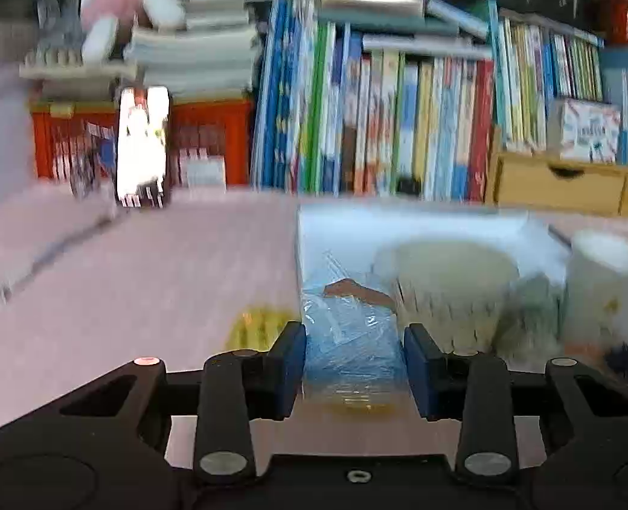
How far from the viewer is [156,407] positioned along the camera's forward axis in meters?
0.09

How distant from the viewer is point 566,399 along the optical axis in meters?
0.07

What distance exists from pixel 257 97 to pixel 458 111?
307 millimetres

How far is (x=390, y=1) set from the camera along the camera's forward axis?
1.963 feet

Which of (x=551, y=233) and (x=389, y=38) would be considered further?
(x=389, y=38)

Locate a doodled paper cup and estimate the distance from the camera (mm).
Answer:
(449, 293), 224 mm

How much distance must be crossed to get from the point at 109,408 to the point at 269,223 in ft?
1.51

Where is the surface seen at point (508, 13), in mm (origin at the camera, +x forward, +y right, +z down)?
(604, 308, -389)

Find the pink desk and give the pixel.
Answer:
(120, 279)

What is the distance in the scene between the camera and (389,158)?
26.98 inches

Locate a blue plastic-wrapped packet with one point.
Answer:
(348, 345)

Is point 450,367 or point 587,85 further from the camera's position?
point 587,85

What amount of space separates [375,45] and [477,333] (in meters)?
0.51

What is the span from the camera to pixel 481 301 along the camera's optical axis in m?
0.22

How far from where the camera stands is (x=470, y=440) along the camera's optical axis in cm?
6.6

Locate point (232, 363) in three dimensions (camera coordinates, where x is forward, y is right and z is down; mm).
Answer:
(99, -19, 24)

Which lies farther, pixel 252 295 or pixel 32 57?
pixel 32 57

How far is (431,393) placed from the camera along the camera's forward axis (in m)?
0.10

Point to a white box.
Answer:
(421, 230)

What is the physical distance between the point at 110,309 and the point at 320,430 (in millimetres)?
204

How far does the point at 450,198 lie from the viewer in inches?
27.64
